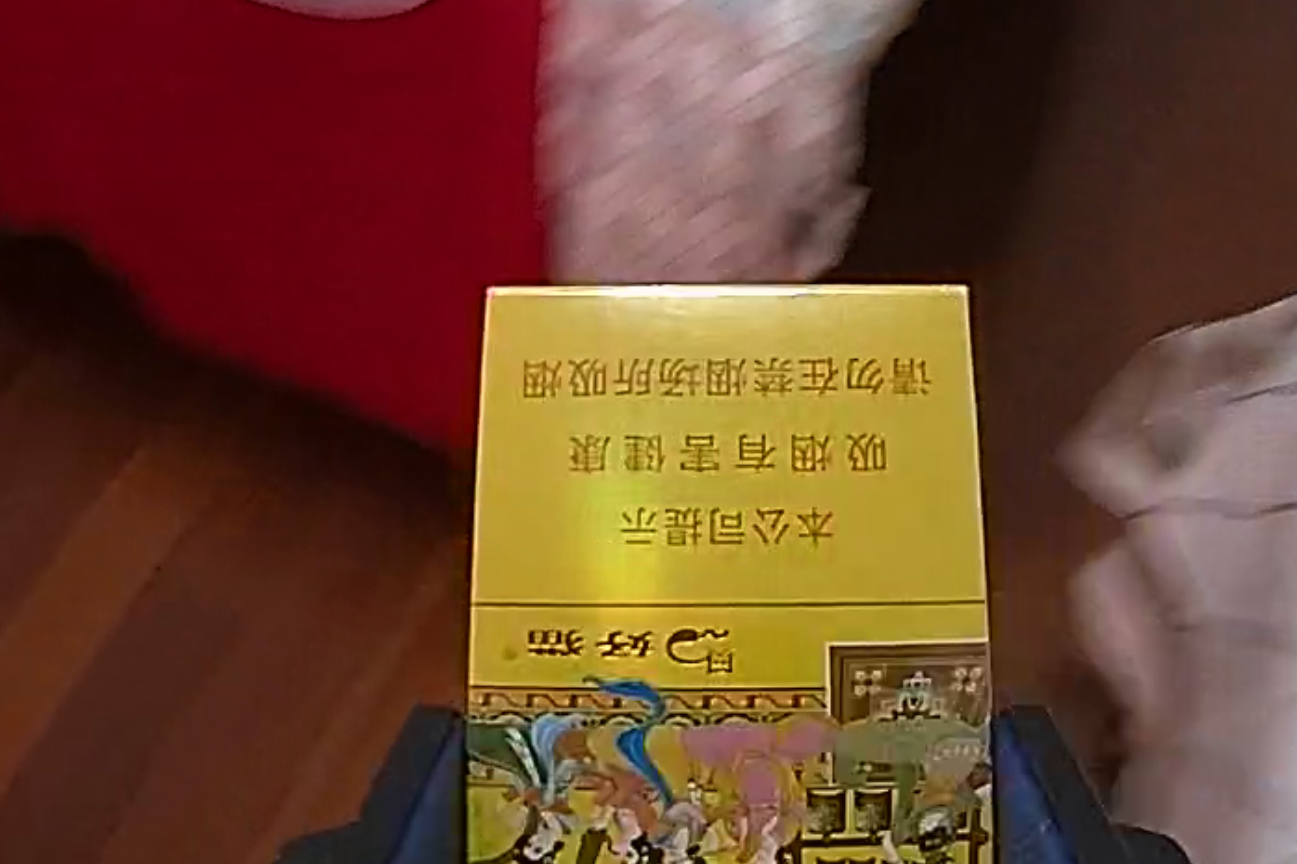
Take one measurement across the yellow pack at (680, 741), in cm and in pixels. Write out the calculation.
True size ≈ 5.0 cm
Opposite edges: (469, 741), (985, 741)
Size in pixels = 985 − 469 = 516 px
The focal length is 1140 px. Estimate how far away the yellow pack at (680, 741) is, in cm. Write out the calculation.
Depth = focal length × true size / size in pixels = 1140 × 5.0 / 516 = 11.0 cm
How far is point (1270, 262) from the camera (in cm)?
111.9
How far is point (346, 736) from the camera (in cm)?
83.4
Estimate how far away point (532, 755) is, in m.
0.11
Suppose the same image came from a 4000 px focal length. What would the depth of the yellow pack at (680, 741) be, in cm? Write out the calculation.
Depth = focal length × true size / size in pixels = 4000 × 5.0 / 516 = 38.8 cm
